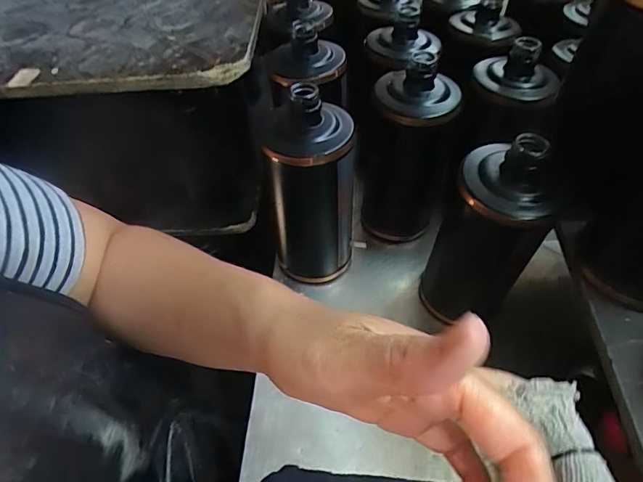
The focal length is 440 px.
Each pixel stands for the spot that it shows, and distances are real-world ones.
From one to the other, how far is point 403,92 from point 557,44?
0.193m

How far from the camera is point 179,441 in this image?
401 mm

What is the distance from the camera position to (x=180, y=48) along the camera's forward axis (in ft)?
1.502

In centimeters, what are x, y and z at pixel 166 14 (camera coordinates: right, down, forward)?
(-18.4, -26.9, 52.0)

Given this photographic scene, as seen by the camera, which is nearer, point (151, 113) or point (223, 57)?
point (223, 57)

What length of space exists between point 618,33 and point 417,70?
0.152 meters

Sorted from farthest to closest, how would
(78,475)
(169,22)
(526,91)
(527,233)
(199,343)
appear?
1. (169,22)
2. (526,91)
3. (527,233)
4. (199,343)
5. (78,475)

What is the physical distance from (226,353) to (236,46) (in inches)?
13.53

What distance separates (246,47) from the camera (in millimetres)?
466

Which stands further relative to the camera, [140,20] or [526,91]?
[140,20]

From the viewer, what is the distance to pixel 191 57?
448mm

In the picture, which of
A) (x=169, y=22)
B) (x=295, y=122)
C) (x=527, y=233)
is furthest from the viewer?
(x=169, y=22)

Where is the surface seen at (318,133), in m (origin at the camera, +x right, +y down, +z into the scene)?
(-0.003, -0.088, 0.361)

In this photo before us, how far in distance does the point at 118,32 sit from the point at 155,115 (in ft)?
0.313

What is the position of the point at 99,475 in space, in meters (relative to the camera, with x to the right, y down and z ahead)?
(-0.111, 0.117, 0.219)

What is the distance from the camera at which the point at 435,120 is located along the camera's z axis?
0.387 meters

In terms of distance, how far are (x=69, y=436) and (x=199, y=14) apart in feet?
1.574

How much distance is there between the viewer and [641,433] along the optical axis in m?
0.261

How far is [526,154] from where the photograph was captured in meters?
0.316

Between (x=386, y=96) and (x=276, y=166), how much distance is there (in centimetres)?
13.1

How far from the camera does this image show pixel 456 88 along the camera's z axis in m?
0.408

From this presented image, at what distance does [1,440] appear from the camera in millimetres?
166

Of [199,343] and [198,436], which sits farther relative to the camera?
[198,436]
